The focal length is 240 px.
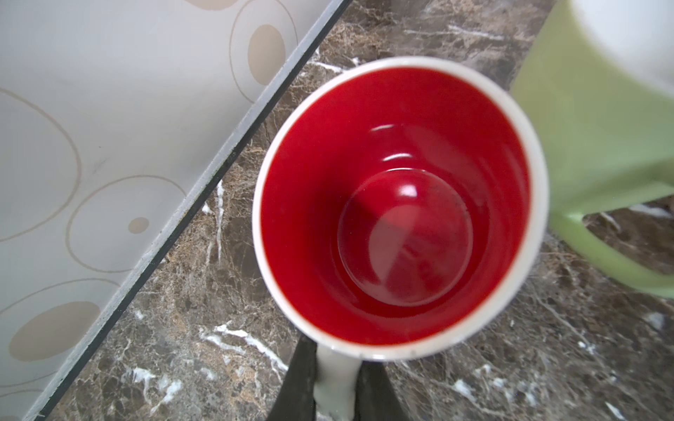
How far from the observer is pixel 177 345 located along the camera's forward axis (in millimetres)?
176

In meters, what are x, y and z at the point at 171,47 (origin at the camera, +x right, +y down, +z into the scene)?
(-0.137, -0.129, 0.198)

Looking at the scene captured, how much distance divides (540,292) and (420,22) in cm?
23.1

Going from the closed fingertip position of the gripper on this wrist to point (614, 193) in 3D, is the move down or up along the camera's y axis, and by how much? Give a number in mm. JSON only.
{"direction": "up", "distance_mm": 57}

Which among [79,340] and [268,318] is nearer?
[268,318]

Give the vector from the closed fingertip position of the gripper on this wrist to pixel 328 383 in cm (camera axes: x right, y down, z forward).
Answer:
(-0.1, 0.0, -2.0)

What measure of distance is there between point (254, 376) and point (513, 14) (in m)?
0.339

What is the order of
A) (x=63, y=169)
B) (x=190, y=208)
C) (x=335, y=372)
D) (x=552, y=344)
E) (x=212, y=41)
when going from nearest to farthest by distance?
1. (x=335, y=372)
2. (x=552, y=344)
3. (x=63, y=169)
4. (x=212, y=41)
5. (x=190, y=208)

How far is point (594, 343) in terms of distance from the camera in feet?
0.416

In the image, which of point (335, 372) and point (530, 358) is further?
point (530, 358)

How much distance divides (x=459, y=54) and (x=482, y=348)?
212 mm

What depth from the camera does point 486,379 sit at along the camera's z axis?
0.433ft

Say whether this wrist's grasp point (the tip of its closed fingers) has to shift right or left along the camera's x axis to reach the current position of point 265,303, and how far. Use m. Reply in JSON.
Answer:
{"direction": "left", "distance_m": 0.050}

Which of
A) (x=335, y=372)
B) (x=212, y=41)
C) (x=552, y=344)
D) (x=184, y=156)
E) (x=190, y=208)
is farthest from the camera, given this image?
(x=190, y=208)

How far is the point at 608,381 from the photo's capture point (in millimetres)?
121

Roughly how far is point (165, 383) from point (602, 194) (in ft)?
0.888

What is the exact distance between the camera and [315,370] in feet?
0.241

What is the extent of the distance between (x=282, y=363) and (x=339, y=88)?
0.520 feet

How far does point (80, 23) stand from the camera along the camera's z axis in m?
0.152

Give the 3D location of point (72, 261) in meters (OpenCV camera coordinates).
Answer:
(-0.230, 0.041, 0.206)

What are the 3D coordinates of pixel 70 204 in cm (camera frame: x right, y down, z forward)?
(-21.1, -0.5, 18.8)

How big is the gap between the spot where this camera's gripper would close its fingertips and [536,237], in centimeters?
7.7

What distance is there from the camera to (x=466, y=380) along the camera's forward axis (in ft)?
0.438

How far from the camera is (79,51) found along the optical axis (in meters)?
0.157

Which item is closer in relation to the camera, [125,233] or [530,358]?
[530,358]

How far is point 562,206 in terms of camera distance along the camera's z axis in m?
0.117

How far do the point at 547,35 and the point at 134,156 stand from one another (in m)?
0.285
